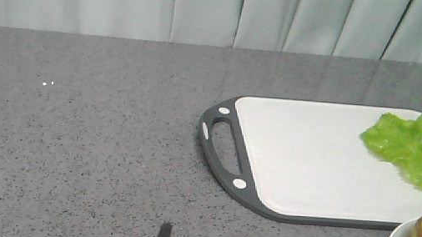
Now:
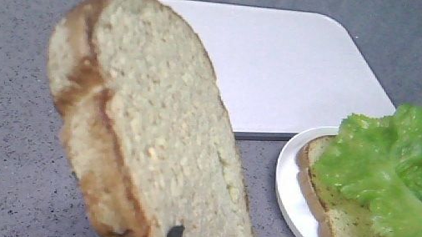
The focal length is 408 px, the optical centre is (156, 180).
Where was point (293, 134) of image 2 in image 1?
[398, 224]
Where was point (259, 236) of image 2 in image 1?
out of view
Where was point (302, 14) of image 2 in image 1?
[393, 111]
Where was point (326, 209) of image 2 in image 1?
out of view
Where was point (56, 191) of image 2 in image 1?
out of view
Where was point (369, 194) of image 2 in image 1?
out of view
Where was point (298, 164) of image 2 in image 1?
out of view
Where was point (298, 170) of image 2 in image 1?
out of view
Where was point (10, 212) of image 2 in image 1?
out of view
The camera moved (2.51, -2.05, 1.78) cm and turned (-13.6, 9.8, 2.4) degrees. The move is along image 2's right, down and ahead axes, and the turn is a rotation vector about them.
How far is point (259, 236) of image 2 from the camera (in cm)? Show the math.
In image 1: out of view, so can't triangulate
Depth ≈ 37.3 cm
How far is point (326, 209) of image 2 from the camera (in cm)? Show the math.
In image 1: out of view, so can't triangulate
Depth ≈ 37.8 cm
